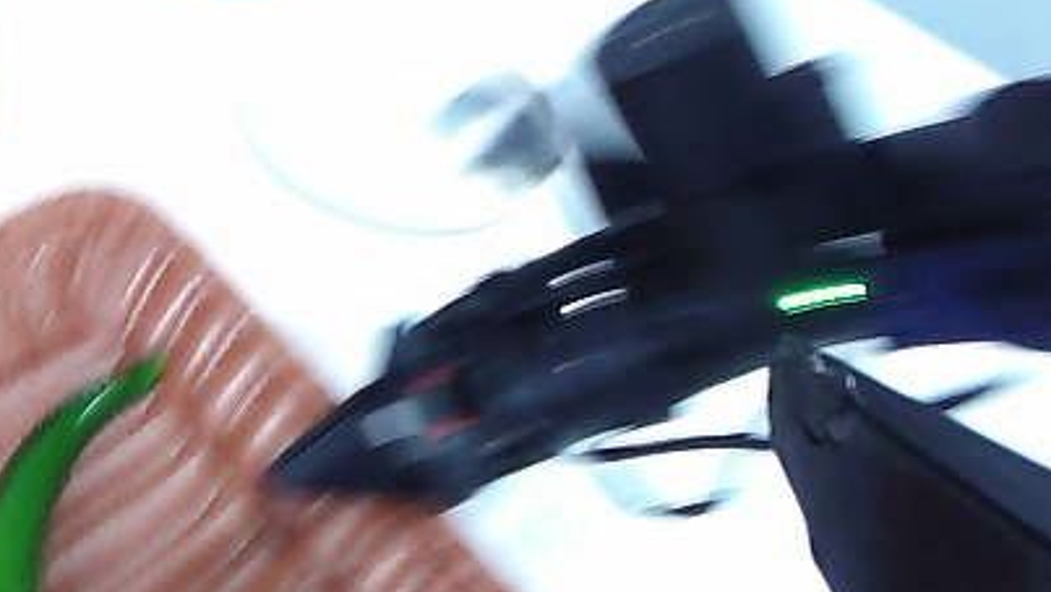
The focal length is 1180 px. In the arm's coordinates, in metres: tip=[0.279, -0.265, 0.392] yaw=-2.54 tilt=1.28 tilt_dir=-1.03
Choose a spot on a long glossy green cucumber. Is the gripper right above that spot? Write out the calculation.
Long glossy green cucumber: pixel (19, 588)
Going straight down, the gripper lands: below the picture
Error right in the picture ≈ -0.029 m
Error up in the picture ≈ -0.043 m, ignoring height (the point only appears above the landing spot because of the viewpoint)
Picture right, in the arm's axes = (cos(yaw), sin(yaw)) = (cos(-2.54), sin(-2.54)) = (-0.824, -0.566)
Picture up, in the arm's axes = (-sin(yaw), cos(yaw)) = (0.566, -0.824)
Move = error right × picture right + error up × picture up = -0.029 × (-0.824, -0.566) + (-0.043) × (0.566, -0.824) = (0.000, 0.052) m
Goal = tip + move = (0.279, -0.265) + (0.000, 0.052) = (0.279, -0.213) m
Distance to move = √(0.000² + 0.052²) = 0.052 m
Lined up (within 0.02 m)? 0.052 ≥ 0.02, so no
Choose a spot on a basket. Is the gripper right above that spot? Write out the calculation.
Basket: pixel (176, 538)
Going straight down, the gripper lands: below the picture
Error right in the picture ≈ -0.019 m
Error up in the picture ≈ -0.037 m, ignoring height (the point only appears above the landing spot because of the viewpoint)
Picture right, in the arm's axes = (cos(yaw), sin(yaw)) = (cos(-2.54), sin(-2.54)) = (-0.824, -0.566)
Picture up, in the arm's axes = (-sin(yaw), cos(yaw)) = (0.566, -0.824)
Move = error right × picture right + error up × picture up = -0.019 × (-0.824, -0.566) + (-0.037) × (0.566, -0.824) = (-0.005, 0.041) m
Goal = tip + move = (0.279, -0.265) + (-0.005, 0.041) = (0.274, -0.224) m
Distance to move = √((-0.005)² + 0.041²) = 0.041 m
Lined up (within 0.02 m)? 0.041 ≥ 0.02, so no
